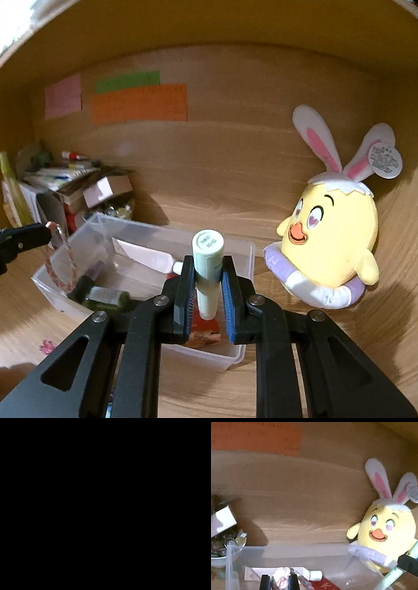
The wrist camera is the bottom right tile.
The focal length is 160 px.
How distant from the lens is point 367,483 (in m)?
0.411

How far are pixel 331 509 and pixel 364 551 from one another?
0.129m

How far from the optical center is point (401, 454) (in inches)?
16.31

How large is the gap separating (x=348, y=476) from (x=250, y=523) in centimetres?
25.3

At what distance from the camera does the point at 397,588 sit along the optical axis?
1.118 ft

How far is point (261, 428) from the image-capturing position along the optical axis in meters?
0.264

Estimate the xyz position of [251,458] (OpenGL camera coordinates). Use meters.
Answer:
(-0.112, 0.094, -0.279)

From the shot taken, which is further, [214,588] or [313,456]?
[313,456]

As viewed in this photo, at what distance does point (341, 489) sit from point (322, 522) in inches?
3.66

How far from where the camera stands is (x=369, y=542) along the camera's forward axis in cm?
35.5

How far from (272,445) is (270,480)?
0.071 m

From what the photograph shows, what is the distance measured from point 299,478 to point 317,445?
0.081 metres

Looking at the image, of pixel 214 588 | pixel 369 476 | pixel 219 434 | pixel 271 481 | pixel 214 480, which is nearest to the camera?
pixel 214 588

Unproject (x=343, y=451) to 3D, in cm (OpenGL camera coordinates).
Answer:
(6.8, 12.4, -35.0)

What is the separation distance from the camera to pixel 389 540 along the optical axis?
32.8 cm

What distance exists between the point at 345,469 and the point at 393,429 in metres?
0.180

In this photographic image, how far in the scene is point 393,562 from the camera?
0.305 m

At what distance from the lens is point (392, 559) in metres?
0.308

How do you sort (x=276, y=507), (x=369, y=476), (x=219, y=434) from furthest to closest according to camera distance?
(x=369, y=476)
(x=276, y=507)
(x=219, y=434)

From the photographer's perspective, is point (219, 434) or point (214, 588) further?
point (219, 434)

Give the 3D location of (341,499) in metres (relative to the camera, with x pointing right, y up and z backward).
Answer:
(0.068, 0.019, -0.399)

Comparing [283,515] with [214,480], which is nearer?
[214,480]

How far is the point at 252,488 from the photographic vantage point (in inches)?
11.89
